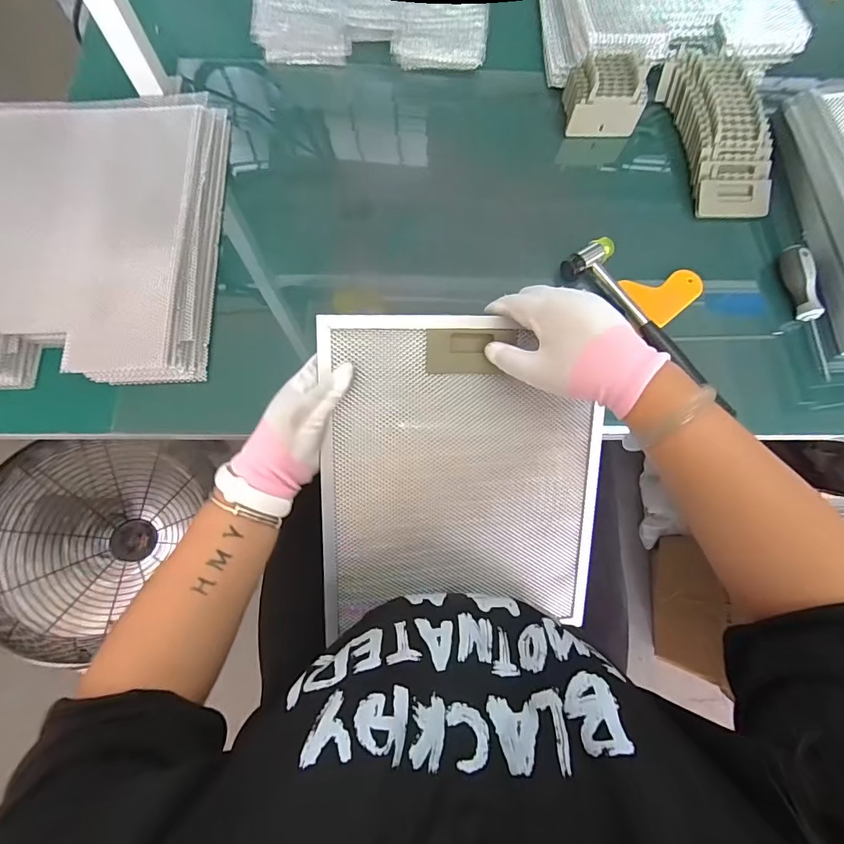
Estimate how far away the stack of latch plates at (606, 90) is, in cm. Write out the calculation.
Edge pixels: (561, 95), (647, 95)
Real size ≈ 10.7 cm
Apparent size = 647 - 561 = 86 px
Focal length ≈ 440 px
Depth = focal length × real size / apparent size = 440 × 10.7 / 86 = 54.7 cm
